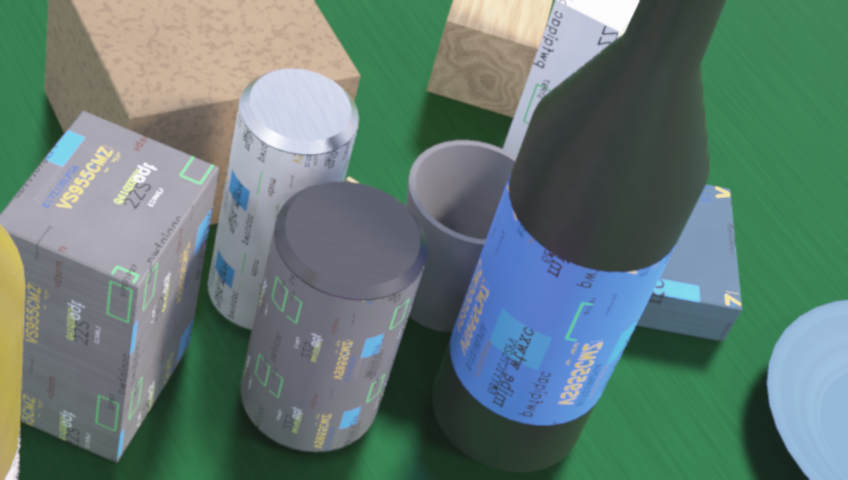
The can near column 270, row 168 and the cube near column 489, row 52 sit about 9 inches from each other.
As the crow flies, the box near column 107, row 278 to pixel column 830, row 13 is 24 inches.
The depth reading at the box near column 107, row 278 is 24 inches.
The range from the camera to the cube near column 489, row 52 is 35 inches.
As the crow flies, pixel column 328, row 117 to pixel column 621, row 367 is 9 inches.
